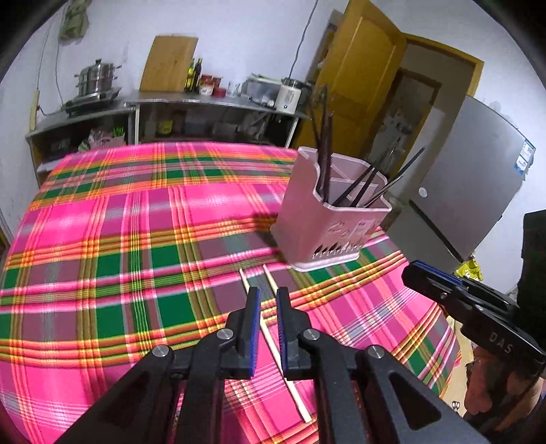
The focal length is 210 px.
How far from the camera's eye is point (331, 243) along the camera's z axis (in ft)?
0.91

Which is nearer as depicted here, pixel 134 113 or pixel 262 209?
pixel 262 209

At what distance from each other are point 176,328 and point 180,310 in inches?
0.85

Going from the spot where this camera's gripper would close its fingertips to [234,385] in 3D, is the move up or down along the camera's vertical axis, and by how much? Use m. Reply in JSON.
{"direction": "down", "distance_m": 0.106}

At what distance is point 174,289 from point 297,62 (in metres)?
1.89

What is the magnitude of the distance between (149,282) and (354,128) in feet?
6.47

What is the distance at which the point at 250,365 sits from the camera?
6.7 centimetres

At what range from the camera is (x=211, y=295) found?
0.23 metres

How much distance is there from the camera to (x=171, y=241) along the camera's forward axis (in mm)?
262

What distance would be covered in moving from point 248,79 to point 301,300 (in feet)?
5.13

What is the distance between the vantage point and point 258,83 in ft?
3.84

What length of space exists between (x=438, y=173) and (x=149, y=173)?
4.084ft

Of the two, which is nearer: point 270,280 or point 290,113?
point 270,280

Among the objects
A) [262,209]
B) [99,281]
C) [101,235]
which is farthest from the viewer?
[262,209]

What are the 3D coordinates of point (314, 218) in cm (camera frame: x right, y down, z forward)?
(5.2, -2.4, 24.3)

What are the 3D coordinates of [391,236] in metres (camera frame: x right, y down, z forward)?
(0.747, -0.013, 1.148)

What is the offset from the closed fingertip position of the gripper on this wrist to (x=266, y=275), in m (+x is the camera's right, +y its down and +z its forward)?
(-0.005, 0.012, 0.140)

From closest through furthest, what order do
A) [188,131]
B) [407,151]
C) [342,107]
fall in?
1. [188,131]
2. [342,107]
3. [407,151]

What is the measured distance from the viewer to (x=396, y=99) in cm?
243.7

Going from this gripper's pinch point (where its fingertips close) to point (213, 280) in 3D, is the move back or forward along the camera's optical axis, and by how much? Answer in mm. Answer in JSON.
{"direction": "forward", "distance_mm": 112}

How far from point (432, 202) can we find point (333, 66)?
1149 millimetres

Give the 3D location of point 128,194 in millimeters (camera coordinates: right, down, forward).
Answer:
(-247, -78, 297)

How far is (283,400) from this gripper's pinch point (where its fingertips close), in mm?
129

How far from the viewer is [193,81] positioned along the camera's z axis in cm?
107.7

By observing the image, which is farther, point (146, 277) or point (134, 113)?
point (134, 113)

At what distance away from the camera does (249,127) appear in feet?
4.81

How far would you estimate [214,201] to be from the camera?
1.133 feet
